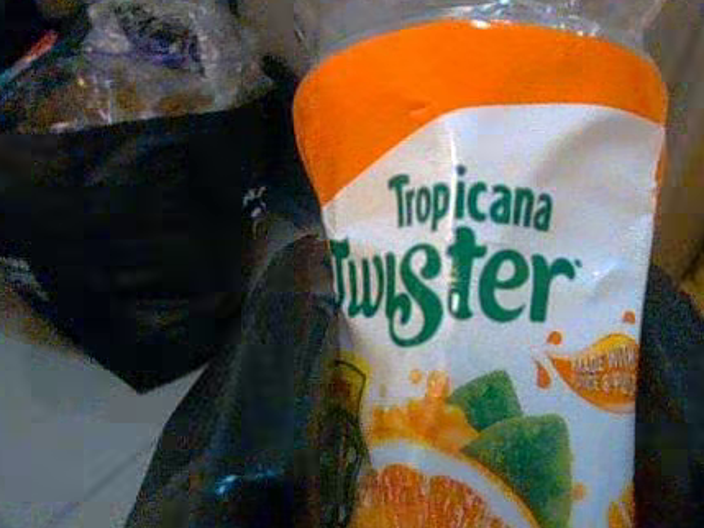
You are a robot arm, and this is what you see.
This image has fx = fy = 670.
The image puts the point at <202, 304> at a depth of 0.92 m.
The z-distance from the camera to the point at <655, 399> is 0.06 m.
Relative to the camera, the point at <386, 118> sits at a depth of 0.06 m.
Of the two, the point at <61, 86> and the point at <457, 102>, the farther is the point at <61, 86>.
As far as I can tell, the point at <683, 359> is 0.06 m from the camera.
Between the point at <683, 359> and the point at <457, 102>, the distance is 0.03 m.
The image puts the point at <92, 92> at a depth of 0.77 m.
